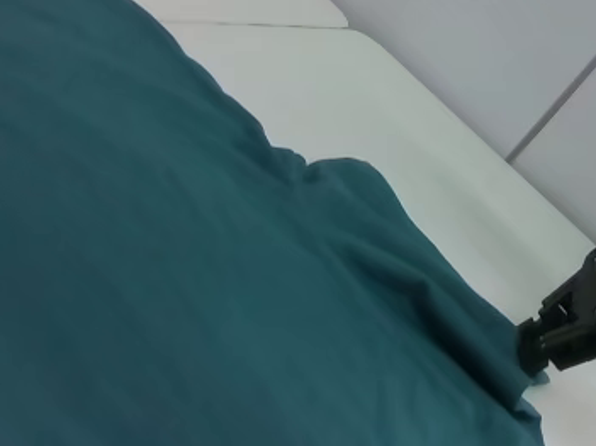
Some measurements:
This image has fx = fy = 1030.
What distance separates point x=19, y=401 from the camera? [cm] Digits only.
34.7

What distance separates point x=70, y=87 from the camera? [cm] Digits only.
52.3

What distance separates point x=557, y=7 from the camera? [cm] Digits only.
81.3

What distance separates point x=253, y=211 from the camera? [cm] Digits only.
53.5

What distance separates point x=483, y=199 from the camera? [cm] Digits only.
76.1

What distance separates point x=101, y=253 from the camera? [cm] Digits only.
43.4

